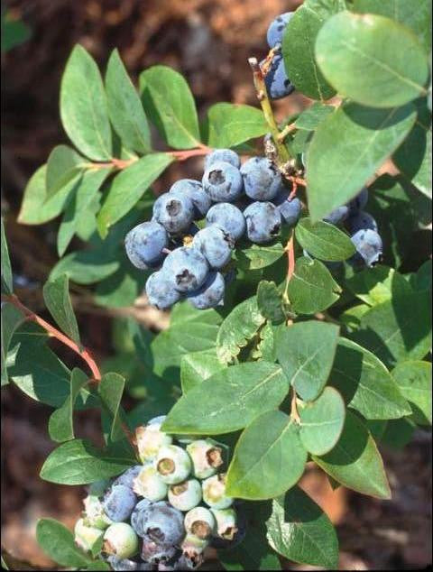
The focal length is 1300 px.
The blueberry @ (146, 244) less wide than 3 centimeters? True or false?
true
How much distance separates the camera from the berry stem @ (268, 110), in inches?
17.5 inches
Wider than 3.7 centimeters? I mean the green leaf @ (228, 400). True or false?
false
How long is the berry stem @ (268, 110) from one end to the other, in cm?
3.8 centimeters
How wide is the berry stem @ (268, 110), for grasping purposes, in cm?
0.3 centimeters
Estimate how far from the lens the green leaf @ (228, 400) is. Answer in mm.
410 millimeters
